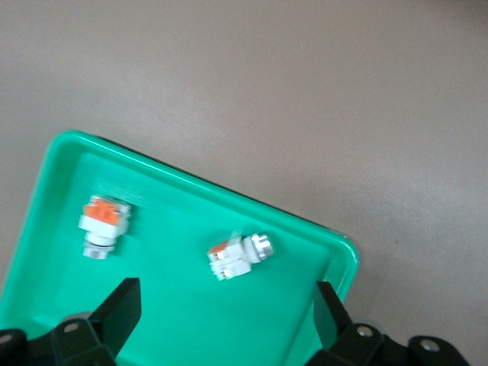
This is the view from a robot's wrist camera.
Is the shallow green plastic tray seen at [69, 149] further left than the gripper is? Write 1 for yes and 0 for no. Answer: 1
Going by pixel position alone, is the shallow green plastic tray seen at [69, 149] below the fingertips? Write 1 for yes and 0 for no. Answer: 0.
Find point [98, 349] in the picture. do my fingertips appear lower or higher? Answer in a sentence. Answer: The fingertips are higher in the picture.
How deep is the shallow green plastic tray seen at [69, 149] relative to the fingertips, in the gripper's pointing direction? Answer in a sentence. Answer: Measured along the approach axis, the fingertips are short of the shallow green plastic tray seen at [69, 149] by 149 mm.
